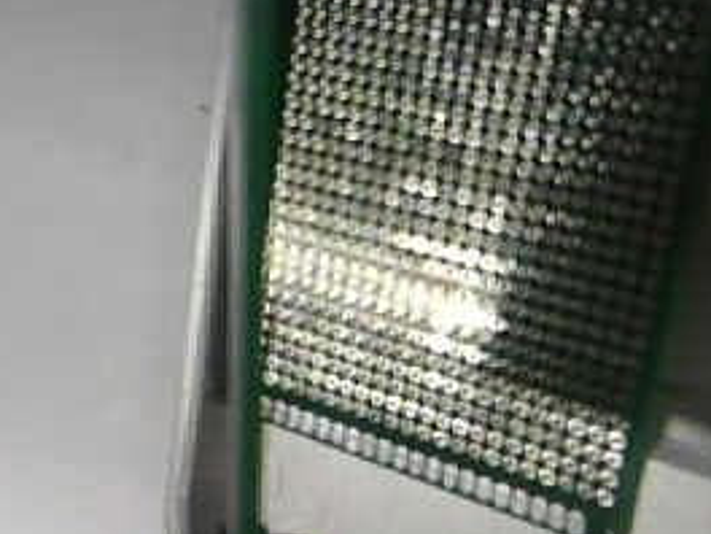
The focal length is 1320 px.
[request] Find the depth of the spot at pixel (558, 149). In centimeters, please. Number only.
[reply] 16.4
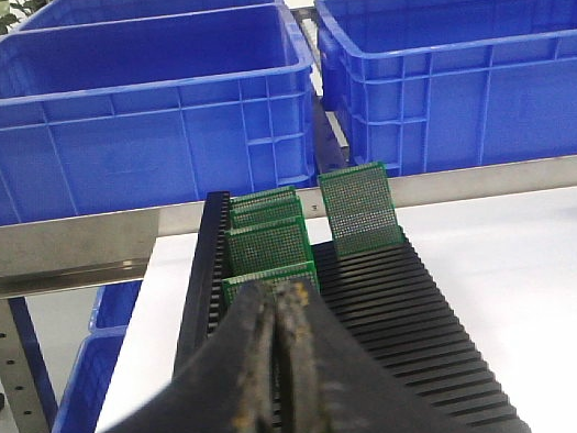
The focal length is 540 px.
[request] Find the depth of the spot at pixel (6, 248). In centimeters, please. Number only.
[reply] 61.7
